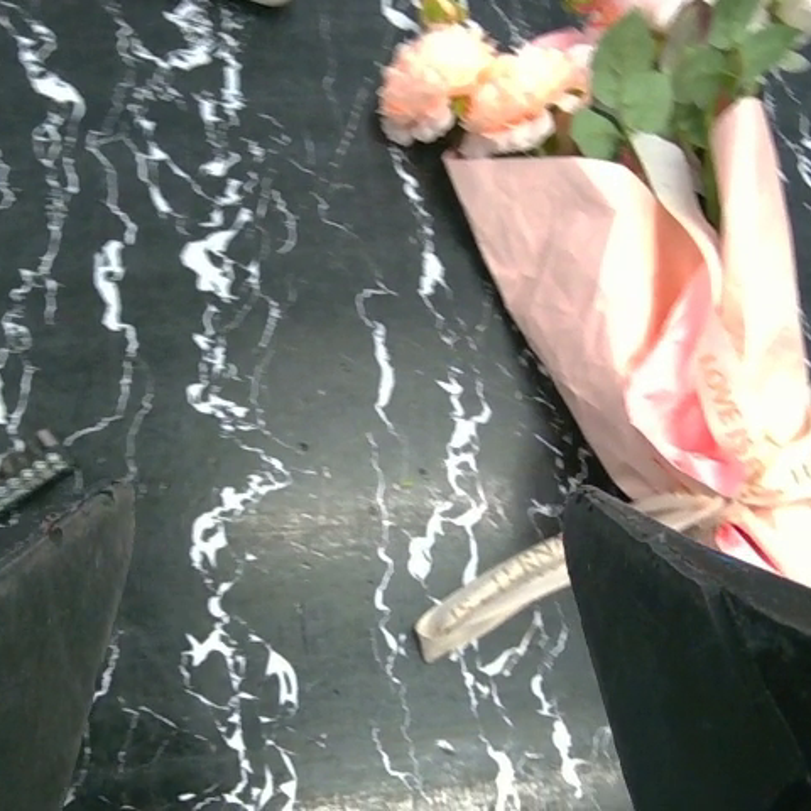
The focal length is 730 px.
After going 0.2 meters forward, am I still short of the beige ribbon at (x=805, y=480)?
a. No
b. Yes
a
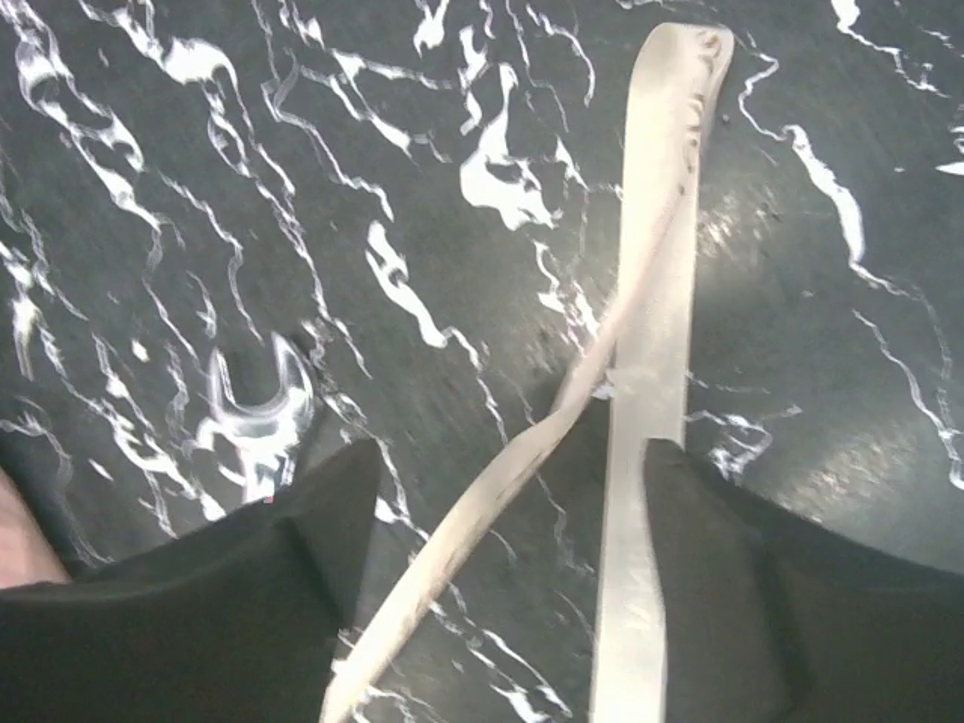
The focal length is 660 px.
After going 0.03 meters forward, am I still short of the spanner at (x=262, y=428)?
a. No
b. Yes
b
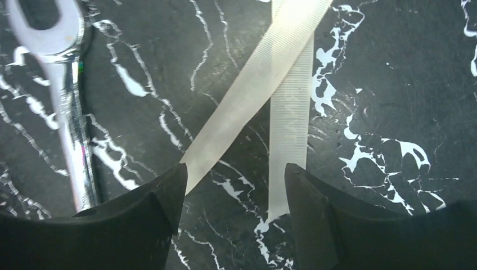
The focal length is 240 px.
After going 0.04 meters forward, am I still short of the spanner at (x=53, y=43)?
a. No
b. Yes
b
